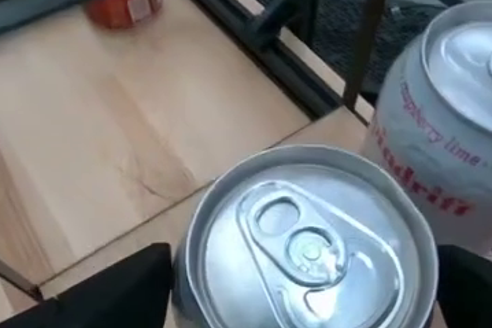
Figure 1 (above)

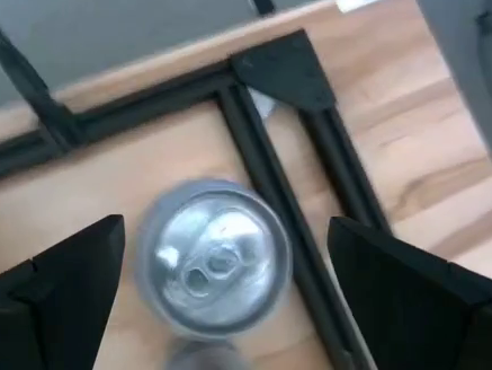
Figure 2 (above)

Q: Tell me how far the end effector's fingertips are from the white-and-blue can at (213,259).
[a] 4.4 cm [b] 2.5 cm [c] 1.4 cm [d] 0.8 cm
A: b
